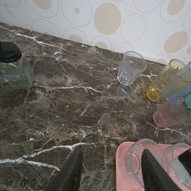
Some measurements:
How far is the parsley bottle located at (14, 69) from the end of the gripper fingers? Use a full sentence. -> Measured from the fingertips, the parsley bottle located at (14, 69) is 27.1 cm away.
